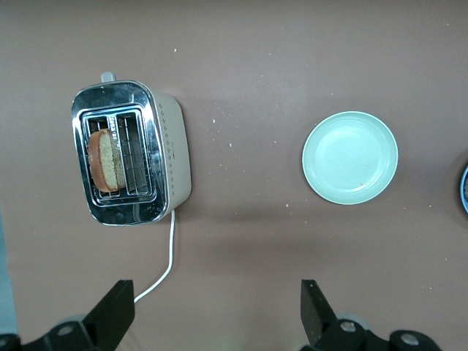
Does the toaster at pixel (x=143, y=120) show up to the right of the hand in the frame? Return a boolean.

False

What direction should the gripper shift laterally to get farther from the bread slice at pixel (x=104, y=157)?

Right.

